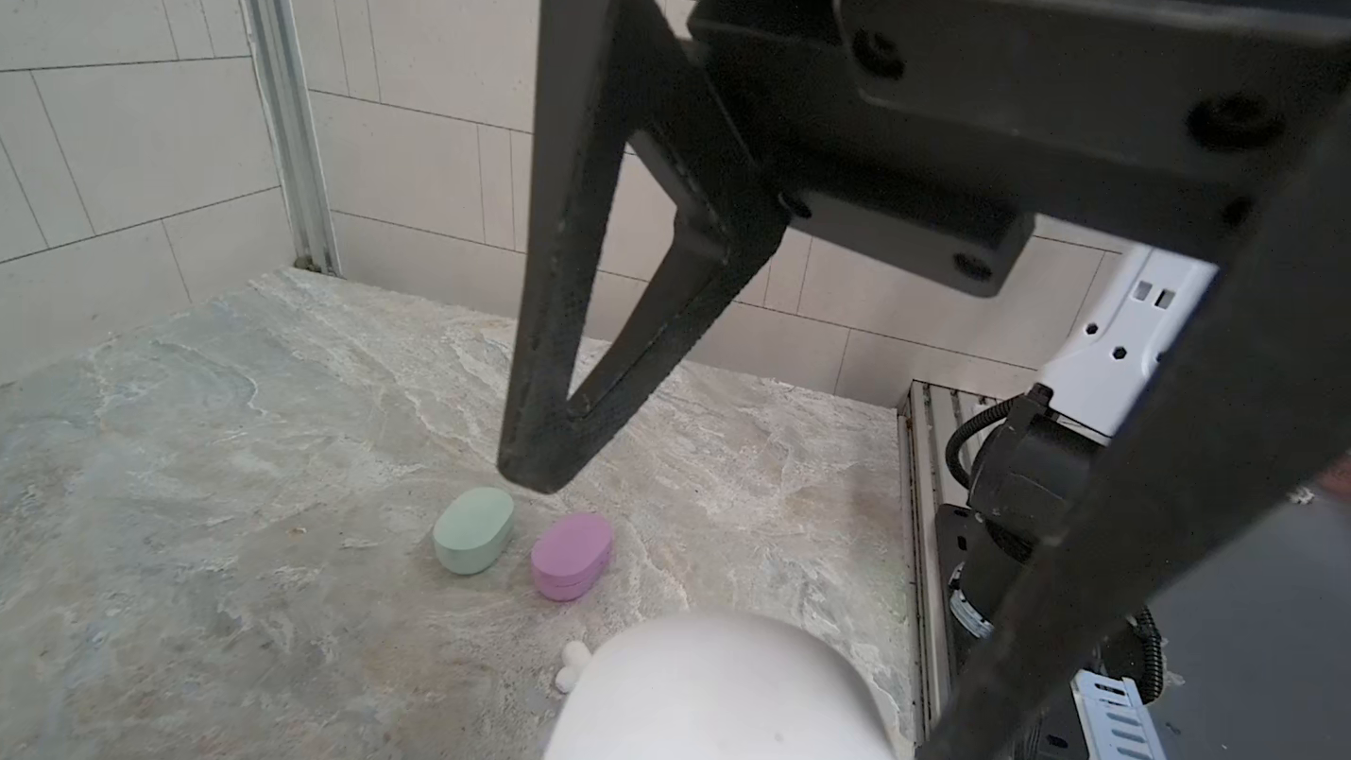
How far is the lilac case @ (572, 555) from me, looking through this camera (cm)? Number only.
39.6

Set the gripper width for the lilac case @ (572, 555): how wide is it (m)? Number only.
0.060

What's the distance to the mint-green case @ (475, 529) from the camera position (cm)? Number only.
40.8

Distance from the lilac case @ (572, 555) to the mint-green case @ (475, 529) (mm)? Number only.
67

